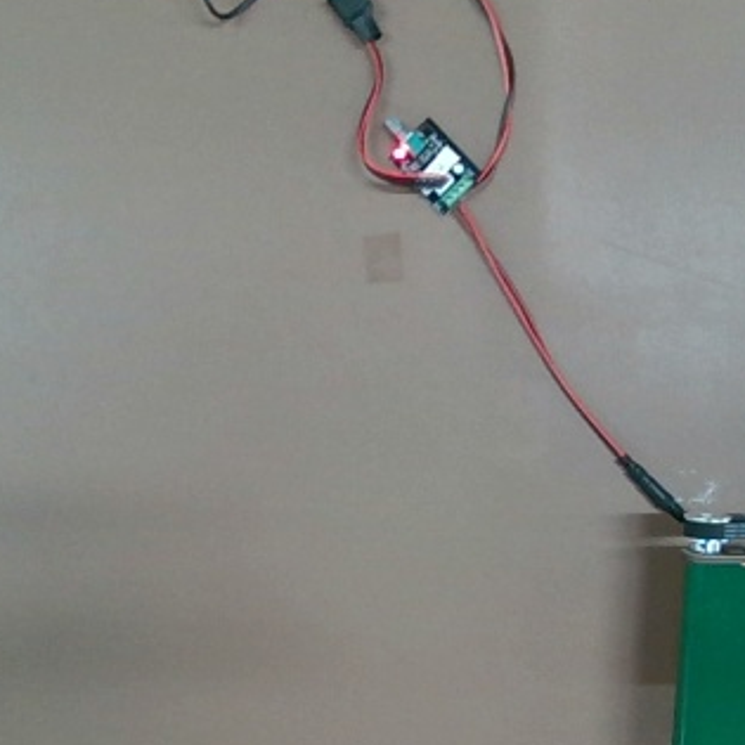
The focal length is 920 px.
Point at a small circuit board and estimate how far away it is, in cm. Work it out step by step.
Position in the image: (424, 150)
Edges: (391, 121), (465, 195)
Apparent span = sqrt((465 - 391)^2 + (195 - 121)^2) = 105 px
Real span ≈ 6.4 cm
Depth = focal length * real span / apparent span = 920 * 6.4 / 105 = 56.1 cm
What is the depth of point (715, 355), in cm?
59.1
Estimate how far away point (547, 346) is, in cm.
58.8
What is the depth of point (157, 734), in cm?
62.3
